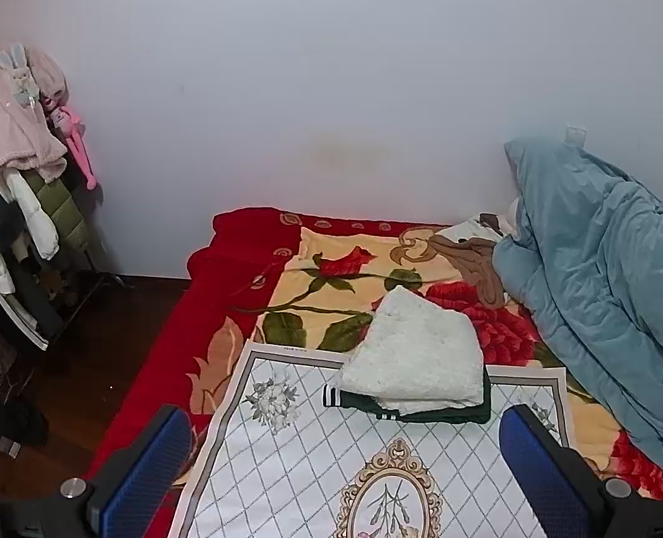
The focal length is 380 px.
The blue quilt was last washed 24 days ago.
Does the bed at (147, 374) appear closer to the camera than the spot at pixel (482, 213) in this picture? -> yes
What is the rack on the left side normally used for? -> It is used for hanging and storing clothes.
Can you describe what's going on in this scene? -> Two dark gripper fingers reach in over a bed covered with a red and yellow floral blanket. A patterned white mat lies on the bed with folded fabric on it, and a blue quilt is bunched up on the right. Clothes hang on the left against a plain pale wall.
Which is nearer to the camera, would you say: the folded white garment at (417, 352) or the mat at (277, 526)? -> the mat
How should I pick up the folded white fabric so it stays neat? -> Support it from underneath and keep it level.
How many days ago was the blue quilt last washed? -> The blue quilt was last washed 24 days ago.
